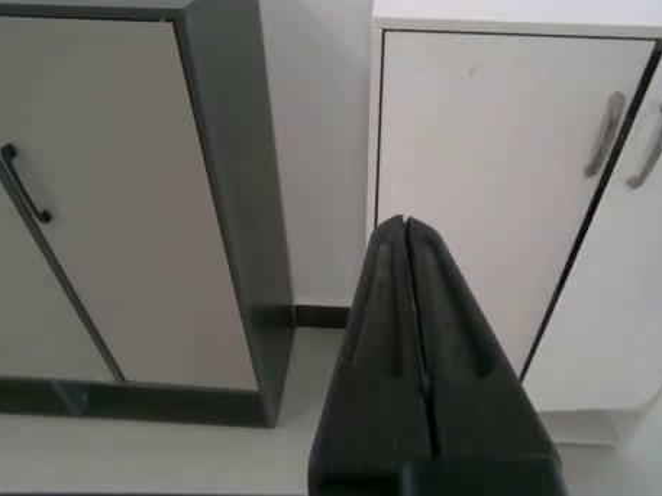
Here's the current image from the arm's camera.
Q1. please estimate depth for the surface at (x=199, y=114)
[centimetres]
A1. Around 48.7 cm.

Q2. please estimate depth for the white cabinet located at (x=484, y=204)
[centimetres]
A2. Around 53.1 cm.

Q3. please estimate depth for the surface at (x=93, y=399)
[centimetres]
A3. Around 95.7 cm.

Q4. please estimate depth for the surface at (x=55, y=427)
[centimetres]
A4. Around 95.9 cm.

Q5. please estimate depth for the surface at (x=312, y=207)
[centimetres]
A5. Around 90.6 cm.

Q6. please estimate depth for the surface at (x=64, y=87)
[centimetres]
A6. Around 48.8 cm.

